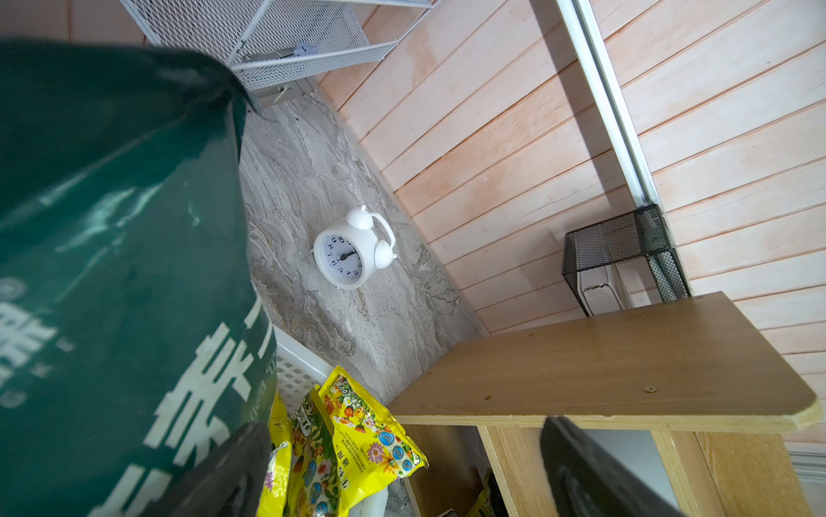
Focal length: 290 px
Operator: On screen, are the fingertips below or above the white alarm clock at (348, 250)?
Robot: below
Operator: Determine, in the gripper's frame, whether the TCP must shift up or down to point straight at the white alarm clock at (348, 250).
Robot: down
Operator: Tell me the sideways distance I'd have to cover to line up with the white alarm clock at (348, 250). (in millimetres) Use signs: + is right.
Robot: -78
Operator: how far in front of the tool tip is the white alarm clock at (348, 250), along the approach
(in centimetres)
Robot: 29.1
